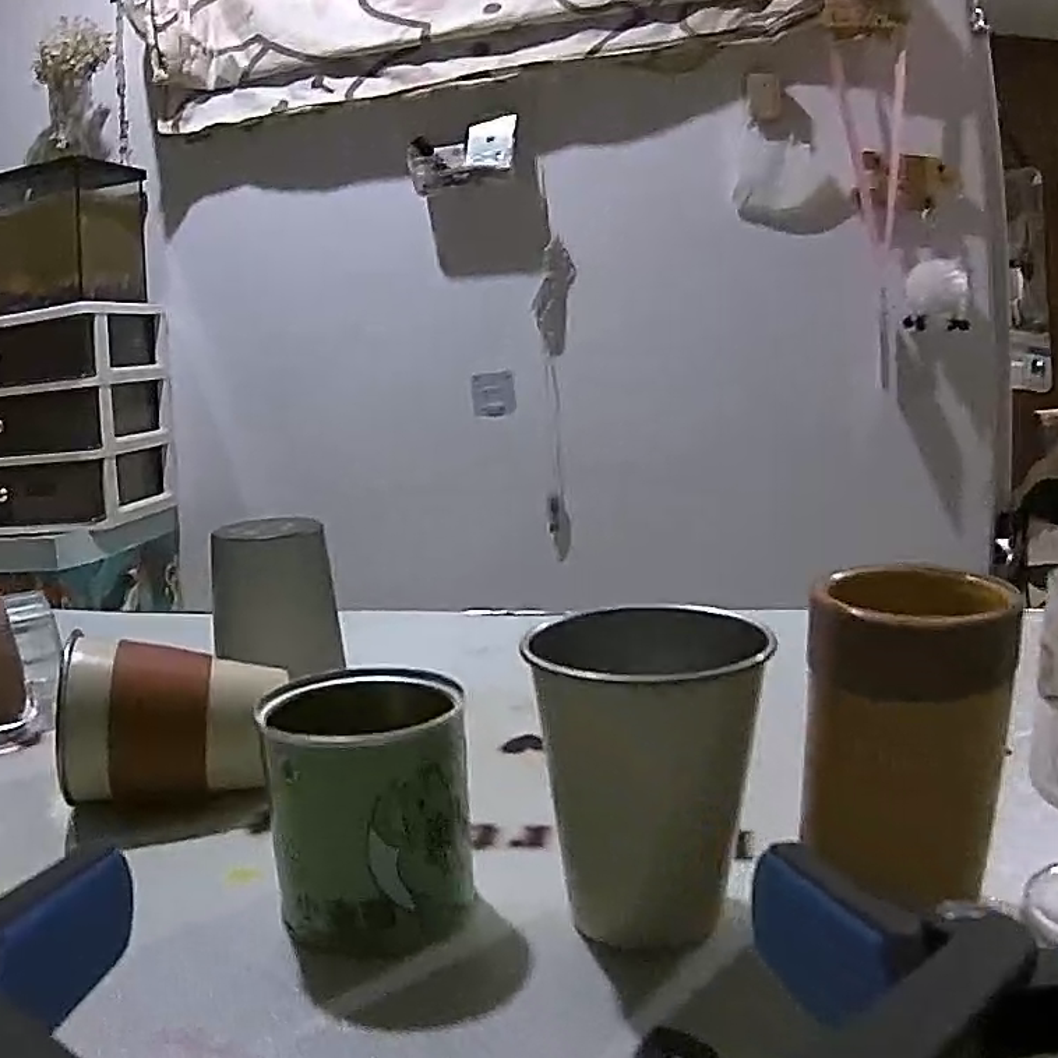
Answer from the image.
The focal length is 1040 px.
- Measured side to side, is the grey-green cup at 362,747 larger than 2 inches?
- Yes
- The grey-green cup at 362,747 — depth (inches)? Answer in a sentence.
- The grey-green cup at 362,747 lies at roughly 12.9 inches from the camera.
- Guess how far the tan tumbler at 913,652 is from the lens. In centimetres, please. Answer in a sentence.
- The z-distance from the camera to the tan tumbler at 913,652 is 28.4 centimetres.
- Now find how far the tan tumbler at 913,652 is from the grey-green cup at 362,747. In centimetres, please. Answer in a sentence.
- Measured point to point, the grey-green cup at 362,747 and the tan tumbler at 913,652 are 17.3 centimetres apart.
